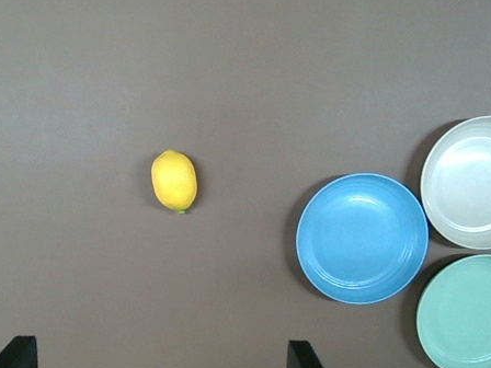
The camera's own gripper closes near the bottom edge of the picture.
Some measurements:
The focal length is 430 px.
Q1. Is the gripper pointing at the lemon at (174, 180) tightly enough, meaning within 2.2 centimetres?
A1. no

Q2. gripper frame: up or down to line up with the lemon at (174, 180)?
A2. For pointing at the lemon at (174, 180), the required vertical shift in the end effector's frame is up.

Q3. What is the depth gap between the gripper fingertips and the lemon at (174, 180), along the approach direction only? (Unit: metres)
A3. Depth-wise, along the approach, the lemon at (174, 180) lies in front of the fingers by 0.427 metres.

